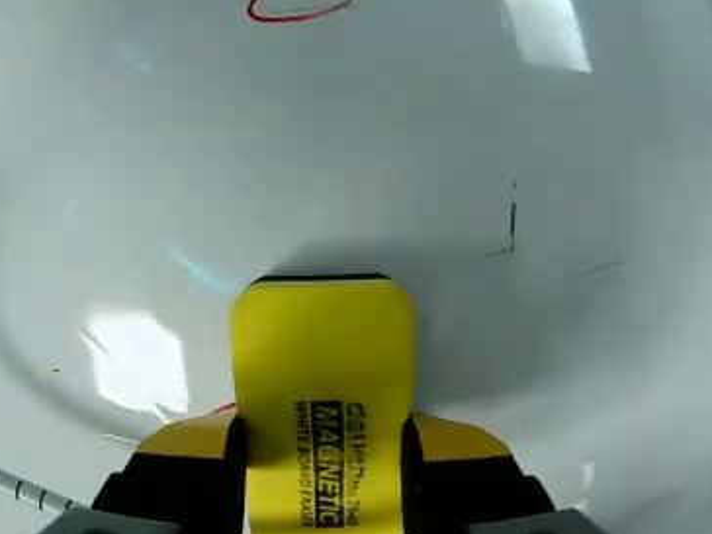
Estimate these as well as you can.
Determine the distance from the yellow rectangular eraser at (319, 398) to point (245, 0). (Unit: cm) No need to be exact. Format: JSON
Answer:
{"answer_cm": 14}
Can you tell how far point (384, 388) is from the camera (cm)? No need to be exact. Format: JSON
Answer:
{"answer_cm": 10}
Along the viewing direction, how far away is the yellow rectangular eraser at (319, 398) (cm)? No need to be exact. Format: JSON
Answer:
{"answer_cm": 10}
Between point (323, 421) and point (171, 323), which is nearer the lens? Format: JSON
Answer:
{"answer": "point (323, 421)"}
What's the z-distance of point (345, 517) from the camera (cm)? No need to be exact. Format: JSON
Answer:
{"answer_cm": 10}
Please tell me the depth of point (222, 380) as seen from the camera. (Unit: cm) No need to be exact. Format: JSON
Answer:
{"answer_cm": 13}
